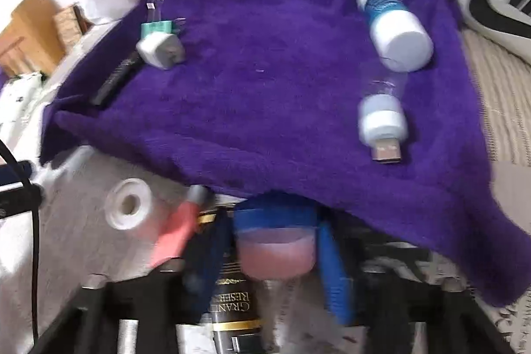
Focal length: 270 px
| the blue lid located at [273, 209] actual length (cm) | 3.5 |
